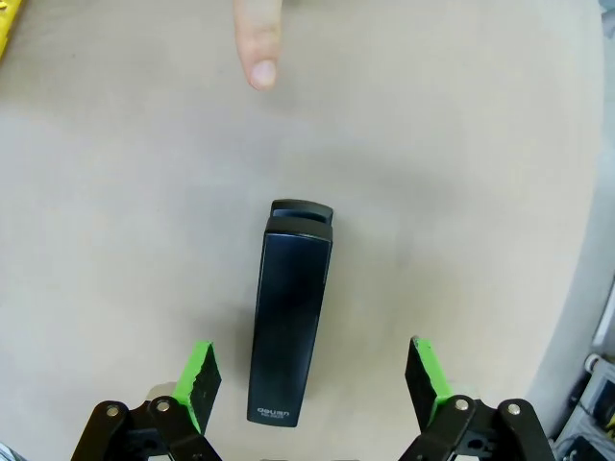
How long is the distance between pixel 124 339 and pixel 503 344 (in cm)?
24.8

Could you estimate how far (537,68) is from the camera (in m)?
0.176

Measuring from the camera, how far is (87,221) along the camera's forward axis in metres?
0.187

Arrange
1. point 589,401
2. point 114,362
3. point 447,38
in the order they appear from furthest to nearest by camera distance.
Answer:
point 589,401 → point 114,362 → point 447,38

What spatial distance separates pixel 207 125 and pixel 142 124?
0.040m

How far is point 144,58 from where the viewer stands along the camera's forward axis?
0.569 feet

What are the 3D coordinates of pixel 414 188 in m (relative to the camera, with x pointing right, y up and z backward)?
(0.059, 0.029, -0.186)

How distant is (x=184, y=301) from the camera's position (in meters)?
0.194

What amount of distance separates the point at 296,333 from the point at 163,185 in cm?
11.1

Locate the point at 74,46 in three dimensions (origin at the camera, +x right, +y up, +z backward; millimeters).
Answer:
(-156, 130, -170)

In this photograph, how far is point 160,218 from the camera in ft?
0.614

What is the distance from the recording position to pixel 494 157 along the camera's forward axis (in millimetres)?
184

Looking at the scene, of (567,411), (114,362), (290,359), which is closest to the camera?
(290,359)

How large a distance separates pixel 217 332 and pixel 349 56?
6.92 inches

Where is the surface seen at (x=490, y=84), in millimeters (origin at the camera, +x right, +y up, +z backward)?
(111, 95, -178)

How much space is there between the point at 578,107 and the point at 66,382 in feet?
1.382

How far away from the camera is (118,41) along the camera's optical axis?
171 millimetres

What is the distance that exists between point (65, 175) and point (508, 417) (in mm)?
252

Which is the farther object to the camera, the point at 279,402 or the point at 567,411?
the point at 567,411

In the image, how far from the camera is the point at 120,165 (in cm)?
18.3

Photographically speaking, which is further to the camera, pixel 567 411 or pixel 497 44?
pixel 567 411

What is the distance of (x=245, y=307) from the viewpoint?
19.5 cm

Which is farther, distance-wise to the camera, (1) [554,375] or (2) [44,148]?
(1) [554,375]
